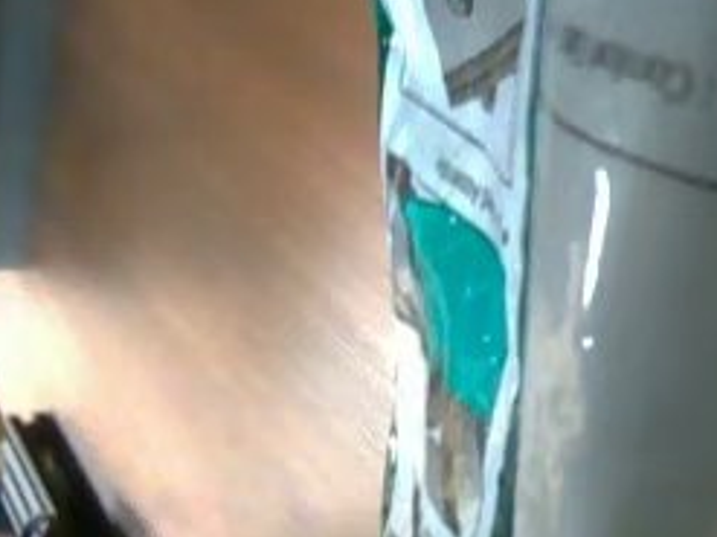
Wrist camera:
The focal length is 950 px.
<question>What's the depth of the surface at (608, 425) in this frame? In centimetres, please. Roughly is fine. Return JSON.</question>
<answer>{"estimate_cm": 7}</answer>
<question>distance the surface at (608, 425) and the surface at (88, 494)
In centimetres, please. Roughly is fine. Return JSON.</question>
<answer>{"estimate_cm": 50}</answer>
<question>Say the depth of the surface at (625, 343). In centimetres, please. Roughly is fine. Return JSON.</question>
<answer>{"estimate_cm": 7}</answer>
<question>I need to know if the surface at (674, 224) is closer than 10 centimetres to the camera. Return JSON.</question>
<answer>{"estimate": true}</answer>
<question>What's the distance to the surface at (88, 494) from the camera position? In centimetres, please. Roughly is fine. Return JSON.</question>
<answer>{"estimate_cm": 53}</answer>
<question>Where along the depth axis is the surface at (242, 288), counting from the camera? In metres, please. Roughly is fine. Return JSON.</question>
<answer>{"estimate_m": 0.36}</answer>
